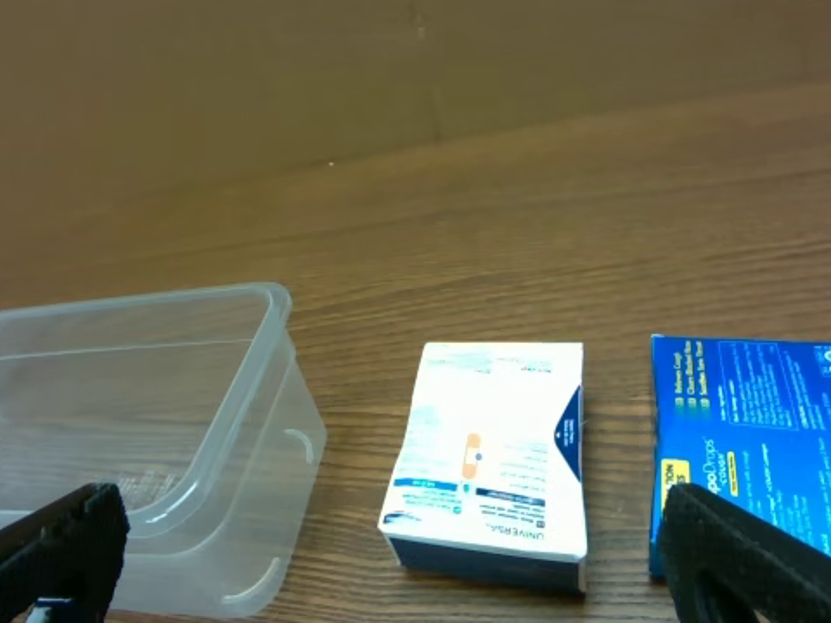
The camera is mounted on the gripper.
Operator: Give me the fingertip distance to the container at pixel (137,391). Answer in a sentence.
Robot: The gap is 12.2 inches.
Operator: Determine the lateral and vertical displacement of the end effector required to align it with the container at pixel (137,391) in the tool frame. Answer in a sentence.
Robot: You'd move 6.3 inches to the left and 5.0 inches down.
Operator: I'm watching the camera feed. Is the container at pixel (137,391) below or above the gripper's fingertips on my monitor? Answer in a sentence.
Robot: The container at pixel (137,391) appears above the gripper's fingertips in the photo.
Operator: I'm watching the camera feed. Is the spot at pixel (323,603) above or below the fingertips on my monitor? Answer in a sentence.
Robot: In the picture, the spot at pixel (323,603) is below the fingertips.
